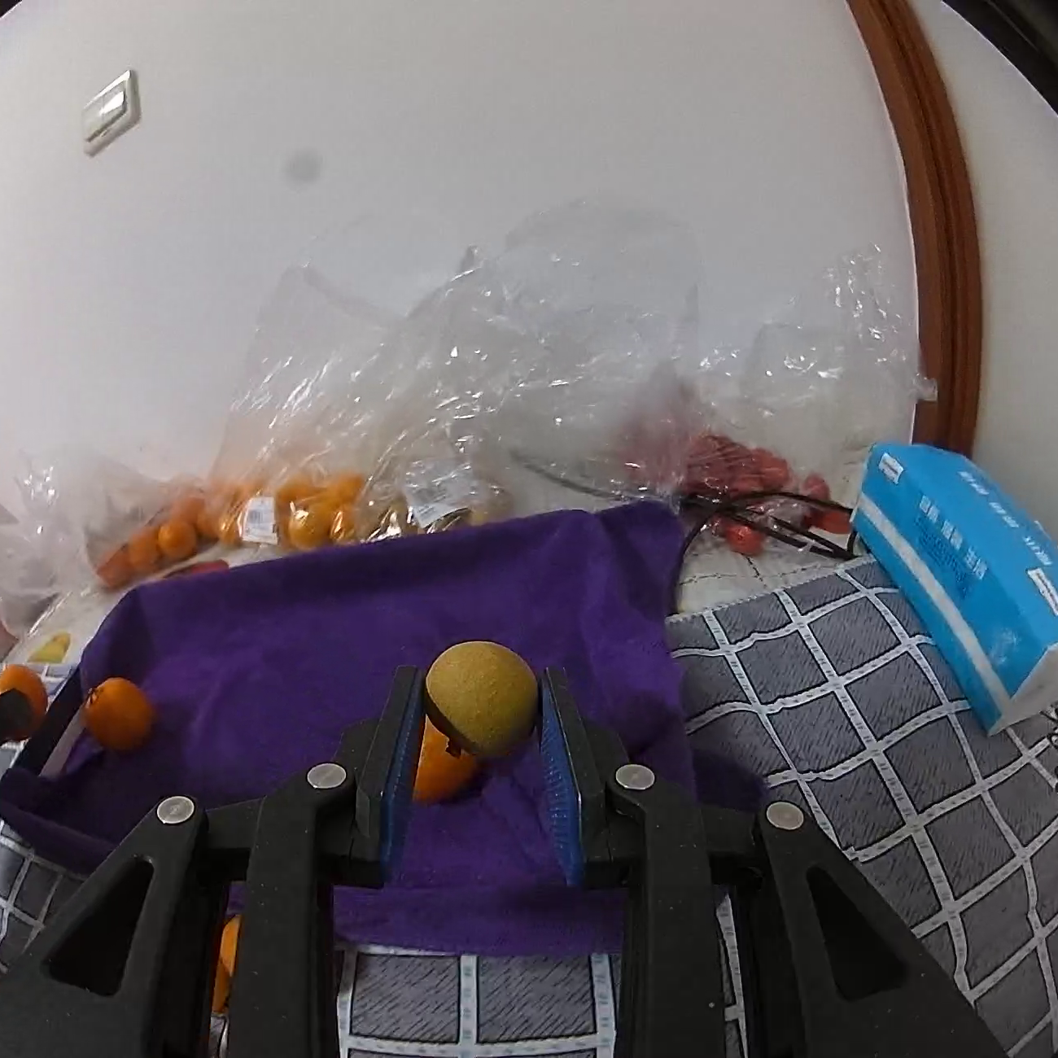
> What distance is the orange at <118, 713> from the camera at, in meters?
0.20m.
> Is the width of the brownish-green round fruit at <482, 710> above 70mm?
nope
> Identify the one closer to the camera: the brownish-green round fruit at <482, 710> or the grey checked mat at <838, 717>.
The brownish-green round fruit is nearer the lens.
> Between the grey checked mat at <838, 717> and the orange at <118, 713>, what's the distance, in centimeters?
The distance is about 34cm.
